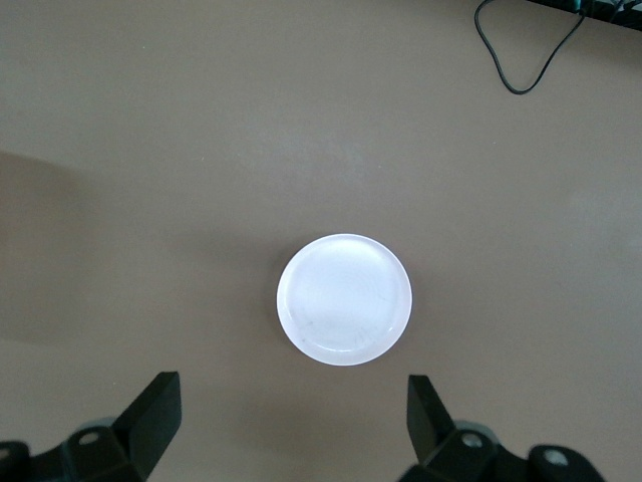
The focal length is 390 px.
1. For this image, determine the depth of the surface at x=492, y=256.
547 mm
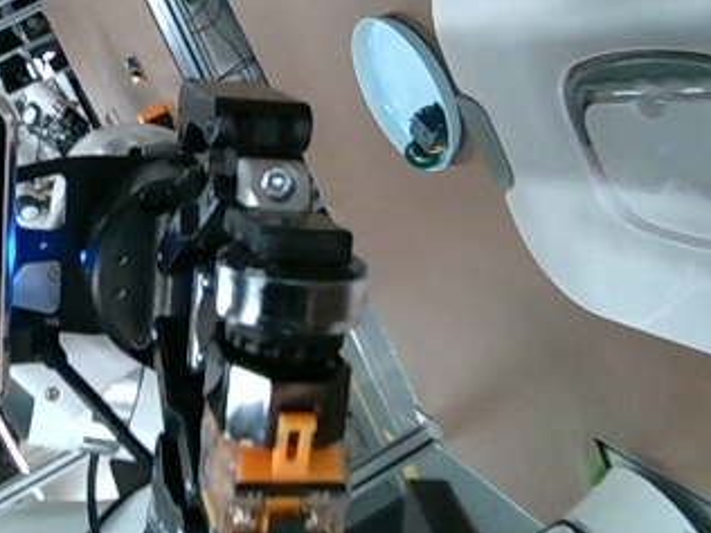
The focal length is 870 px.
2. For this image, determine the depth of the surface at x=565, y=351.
987 mm
